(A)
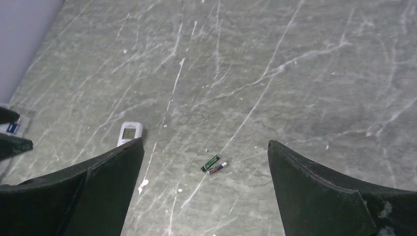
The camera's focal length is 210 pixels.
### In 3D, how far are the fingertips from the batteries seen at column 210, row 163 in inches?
Around 11.1 in, I'd say.

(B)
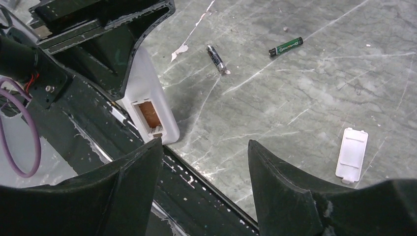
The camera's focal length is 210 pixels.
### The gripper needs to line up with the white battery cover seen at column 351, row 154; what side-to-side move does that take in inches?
For the white battery cover seen at column 351, row 154: 6.4 in right.

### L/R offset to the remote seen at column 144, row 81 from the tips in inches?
That's 2.7 in left.

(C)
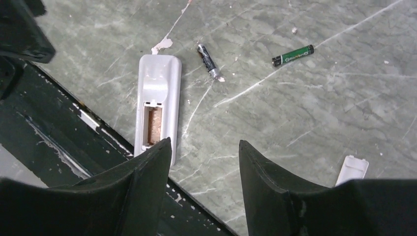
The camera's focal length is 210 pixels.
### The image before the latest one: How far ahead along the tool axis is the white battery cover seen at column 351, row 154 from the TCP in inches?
Estimated 1.6 in.

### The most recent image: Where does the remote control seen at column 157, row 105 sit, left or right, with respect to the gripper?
The remote control seen at column 157, row 105? left.

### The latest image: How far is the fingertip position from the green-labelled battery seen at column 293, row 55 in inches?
I'd put it at 5.7 in.

